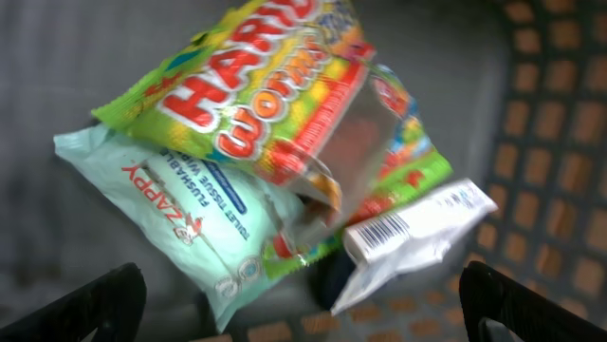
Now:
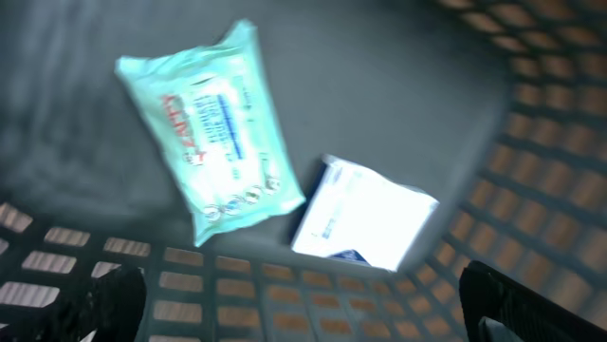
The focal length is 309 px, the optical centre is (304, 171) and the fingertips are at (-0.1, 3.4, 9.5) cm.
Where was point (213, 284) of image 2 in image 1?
out of view
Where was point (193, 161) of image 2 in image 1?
[186, 235]
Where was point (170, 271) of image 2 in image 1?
out of view
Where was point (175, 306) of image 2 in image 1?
out of view
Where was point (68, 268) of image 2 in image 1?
out of view
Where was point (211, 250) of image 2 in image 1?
[238, 324]
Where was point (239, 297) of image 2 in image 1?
out of view
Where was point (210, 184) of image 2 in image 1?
[215, 255]
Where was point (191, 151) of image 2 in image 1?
[180, 223]
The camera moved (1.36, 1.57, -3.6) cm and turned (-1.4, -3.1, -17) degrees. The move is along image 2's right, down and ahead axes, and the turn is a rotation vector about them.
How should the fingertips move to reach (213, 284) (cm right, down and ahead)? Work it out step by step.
In image 1: out of view, so can't triangulate
Depth by eye ≈ 20.0 cm
Right of the camera = (x − centre x) × depth ÷ focal length = (213 − 304) × 20.0 ÷ 309 = -5.9 cm
Down from the camera = (y − centre y) × depth ÷ focal length = (284 − 171) × 20.0 ÷ 309 = 7.3 cm
From the fingertips = (right, down, depth) − fingertips = (-5.9, 7.3, 20.0) − (-0.1, 3.4, 9.5) = (-5.8, 3.9, 10.5) cm
Between the fingers? no
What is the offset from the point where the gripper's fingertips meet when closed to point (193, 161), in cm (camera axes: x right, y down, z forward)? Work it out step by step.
In image 1: (186, 235)
Lens distortion: small
Without the rotation = (186, 235) rotated by (1.4, 3.1, 17) degrees = (193, 192)
Disparity in y = 192 − 161 = 31 px
Pixels from centre = 192 − 171 = 21 px
Depth = (focal length × move down − pixels from centre × move ahead) ÷ disparity = (309 × 1.57 − 21 × (-3.6)) ÷ 31 = (485.13 − (-75.6)) ÷ 31 = 560.73 ÷ 31 = 18.1 cm
Right of the camera = (x − centre x) × depth ÷ focal length = (193 − 304) × 18.1 ÷ 309 = -6.5 cm
Down from the camera = (y − centre y) × depth ÷ focal length = (161 − 171) × 18.1 ÷ 309 = -0.6 cm
From the fingertips = (right, down, depth) − fingertips = (-6.5, -0.6, 18.1) − (-0.1, 3.4, 9.5) = (-6.4, -4.0, 8.6) cm
Between the fingers? no
